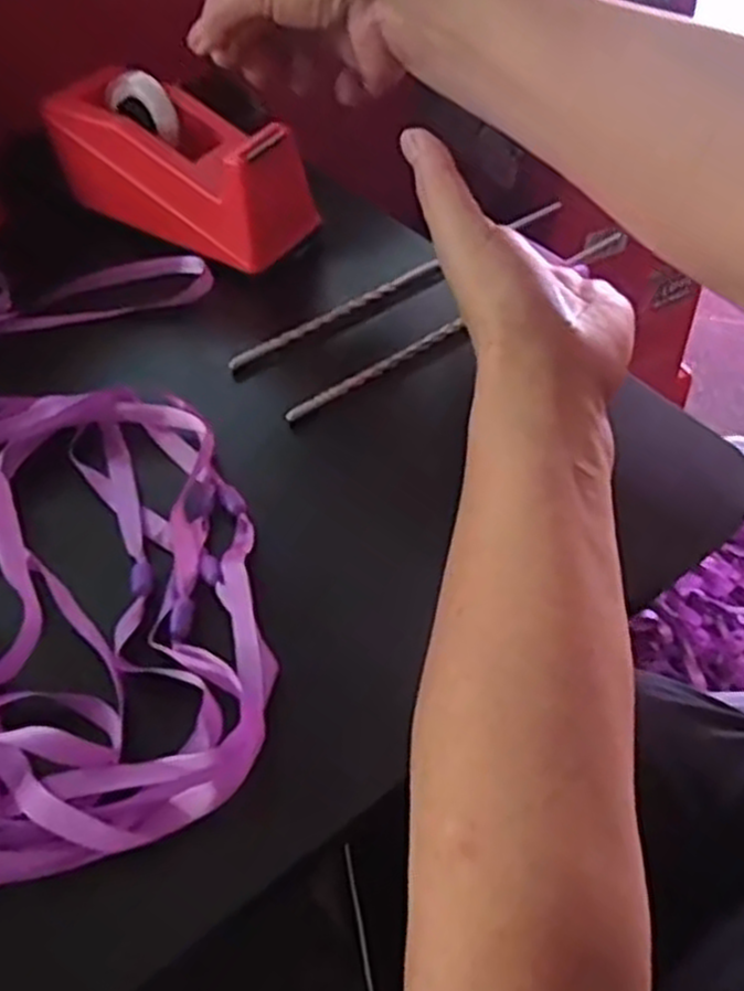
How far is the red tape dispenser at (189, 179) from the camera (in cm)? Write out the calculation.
Opposite edges: (41, 112), (319, 220)
True span ≈ 16.5 cm
Span in the image = sqrt((319 - 41)^2 + (220 - 112)^2) = 298 px
Focal length ≈ 880 px
Distance = focal length * true span / span in the image = 880 * 16.5 / 298 = 48.7 cm
